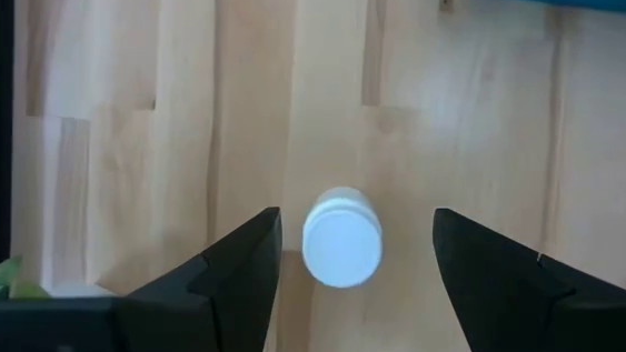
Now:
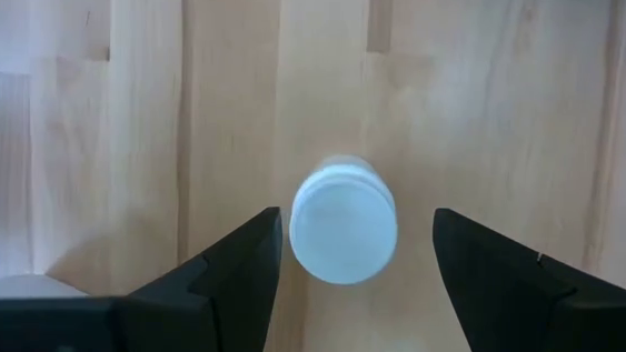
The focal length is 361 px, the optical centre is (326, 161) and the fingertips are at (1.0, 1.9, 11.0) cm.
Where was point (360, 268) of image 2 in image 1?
[354, 273]
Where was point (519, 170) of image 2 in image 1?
[483, 198]
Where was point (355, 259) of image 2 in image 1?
[350, 266]
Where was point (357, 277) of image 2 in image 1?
[352, 280]
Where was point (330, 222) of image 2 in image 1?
[332, 241]
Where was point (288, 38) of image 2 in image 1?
[299, 93]
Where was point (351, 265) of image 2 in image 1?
[347, 272]
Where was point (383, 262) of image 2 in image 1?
[372, 270]
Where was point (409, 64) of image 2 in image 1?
[395, 115]
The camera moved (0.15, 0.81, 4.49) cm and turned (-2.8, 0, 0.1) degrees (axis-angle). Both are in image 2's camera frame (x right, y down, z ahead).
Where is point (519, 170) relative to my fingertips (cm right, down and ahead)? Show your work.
Match in image 1: (483, 198)
Lens distortion: small
With the camera's turn undone = (483, 198) rotated by (2.8, 0, -0.1) degrees = (482, 180)
Disparity in x = 482 − 519 = -37 px
Pixels from centre = 482 − 326 = 156 px
Depth = (focal length × move right − pixels from centre × move ahead) / disparity = (361 × 0.15 − 156 × 4.49) / (-37) = (54.15 − 700.44) / (-37) = -646.29 / (-37) = 17.5 cm
Right of the camera = (x − centre x) × depth / focal length = (519 − 326) × 17.5 / 361 = 9.4 cm
Down from the camera = (y − centre y) × depth / focal length = (170 − 161) × 17.5 / 361 = 0.4 cm
Offset = (right, down, depth) − fingertips = (9.4, 0.4, 17.5) − (1.0, 1.9, 11.0) = (8.4, -1.5, 6.5) cm
Would closing now pinch that exact spot? no
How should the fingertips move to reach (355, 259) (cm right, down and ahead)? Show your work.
Match in image 1: (350, 266)
Lens distortion: small, but there's too little parallax to triangulate reliably
Depth by eye ≈ 11.8 cm
Right of the camera = (x − centre x) × depth / focal length = (355 − 326) × 11.8 / 361 = 0.9 cm
Down from the camera = (y − centre y) × depth / focal length = (259 − 161) × 11.8 / 361 = 3.2 cm
Offset = (right, down, depth) − fingertips = (0.9, 3.2, 11.8) − (1.0, 1.9, 11.0) = (-0.1, 1.3, 0.8) cm
Would closing now pinch that exact spot? maybe
